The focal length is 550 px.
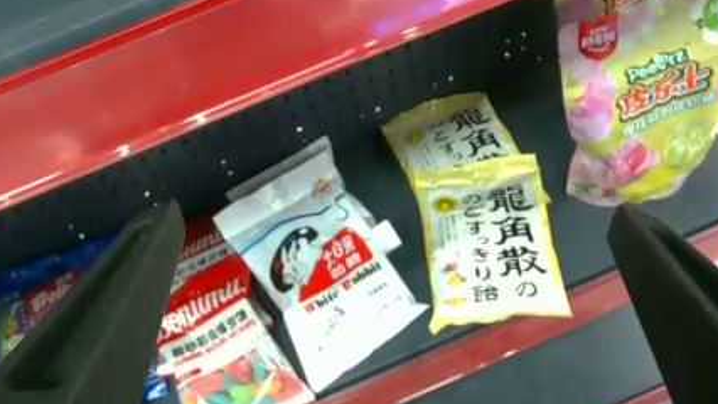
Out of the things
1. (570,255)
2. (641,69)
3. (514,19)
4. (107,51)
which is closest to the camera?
(107,51)

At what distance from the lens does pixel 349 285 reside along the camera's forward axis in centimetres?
54.9

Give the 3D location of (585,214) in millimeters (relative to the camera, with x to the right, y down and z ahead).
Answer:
(239, 15, 587)

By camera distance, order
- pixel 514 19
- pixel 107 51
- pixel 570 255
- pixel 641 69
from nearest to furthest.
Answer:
pixel 107 51
pixel 641 69
pixel 570 255
pixel 514 19

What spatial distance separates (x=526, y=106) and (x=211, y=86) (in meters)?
0.54

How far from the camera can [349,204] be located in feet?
1.92

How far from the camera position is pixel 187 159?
63.5 cm

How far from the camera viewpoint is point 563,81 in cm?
49.7

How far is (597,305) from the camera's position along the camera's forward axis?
53.7 centimetres

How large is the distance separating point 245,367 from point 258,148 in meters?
0.26

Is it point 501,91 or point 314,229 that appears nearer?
point 314,229

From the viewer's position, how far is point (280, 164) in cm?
65.8

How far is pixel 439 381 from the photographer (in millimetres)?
545

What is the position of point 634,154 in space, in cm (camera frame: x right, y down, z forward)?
(26.2, -4.4, 53.5)

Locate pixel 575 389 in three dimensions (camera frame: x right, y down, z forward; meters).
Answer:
(0.341, 0.297, 0.855)

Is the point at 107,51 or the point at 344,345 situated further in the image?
the point at 344,345

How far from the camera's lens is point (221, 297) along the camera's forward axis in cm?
54.8

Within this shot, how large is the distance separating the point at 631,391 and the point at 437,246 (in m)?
0.50

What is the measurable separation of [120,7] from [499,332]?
449 mm

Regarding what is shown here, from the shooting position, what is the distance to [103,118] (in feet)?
0.66

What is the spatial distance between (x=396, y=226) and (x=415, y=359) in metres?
0.15

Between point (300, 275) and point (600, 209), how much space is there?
1.056ft

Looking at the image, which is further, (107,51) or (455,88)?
(455,88)
